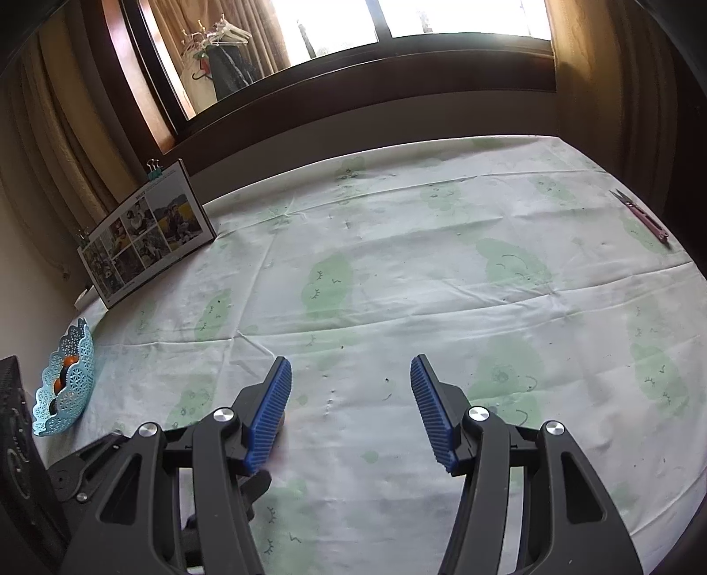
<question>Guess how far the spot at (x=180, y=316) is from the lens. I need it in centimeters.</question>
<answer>26.5 cm.</answer>
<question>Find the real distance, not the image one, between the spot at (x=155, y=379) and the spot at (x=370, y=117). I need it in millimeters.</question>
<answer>658 mm.</answer>
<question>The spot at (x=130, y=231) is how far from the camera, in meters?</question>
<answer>0.332 m.</answer>
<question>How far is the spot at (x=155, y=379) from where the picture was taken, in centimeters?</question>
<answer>20.7 cm.</answer>
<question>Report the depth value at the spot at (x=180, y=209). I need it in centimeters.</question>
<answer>34.3 cm.</answer>
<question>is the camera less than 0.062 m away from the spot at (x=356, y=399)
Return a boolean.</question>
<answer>False</answer>
